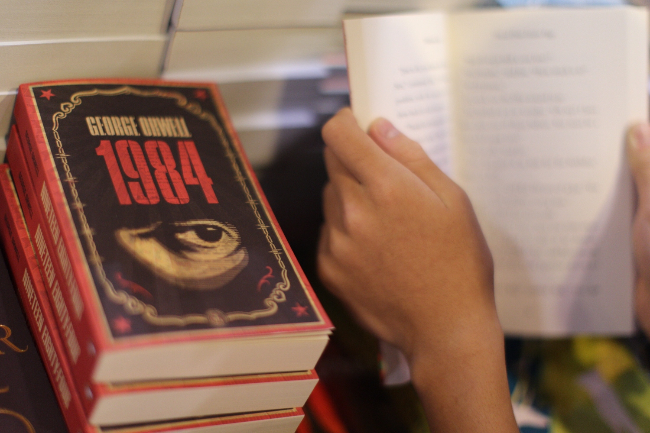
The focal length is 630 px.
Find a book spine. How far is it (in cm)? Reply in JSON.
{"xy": [53, 272], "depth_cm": 33.3}
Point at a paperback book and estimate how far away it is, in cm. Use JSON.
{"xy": [160, 235], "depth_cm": 32.9}
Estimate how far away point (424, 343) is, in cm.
37.9
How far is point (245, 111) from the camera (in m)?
0.48
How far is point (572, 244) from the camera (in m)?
0.47
